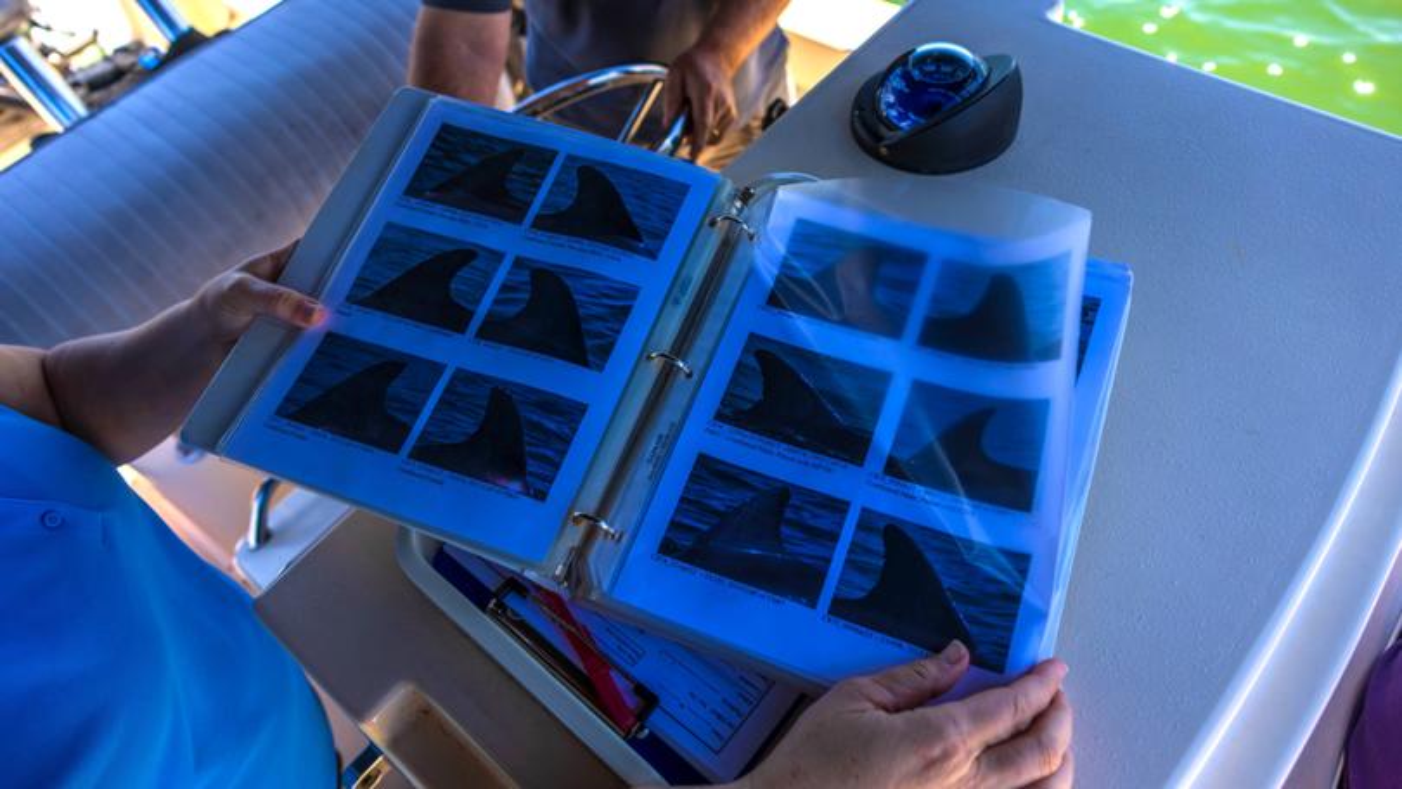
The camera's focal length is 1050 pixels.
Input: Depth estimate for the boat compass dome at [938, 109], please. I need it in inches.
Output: 29 in
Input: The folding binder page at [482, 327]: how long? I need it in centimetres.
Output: 26 cm
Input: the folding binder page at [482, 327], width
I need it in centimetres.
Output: 19 cm
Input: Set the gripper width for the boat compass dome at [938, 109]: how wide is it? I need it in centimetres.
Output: 12 cm
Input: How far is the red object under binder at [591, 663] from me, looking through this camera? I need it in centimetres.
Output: 59 cm
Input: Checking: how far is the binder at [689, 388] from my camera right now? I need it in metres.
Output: 0.61 m
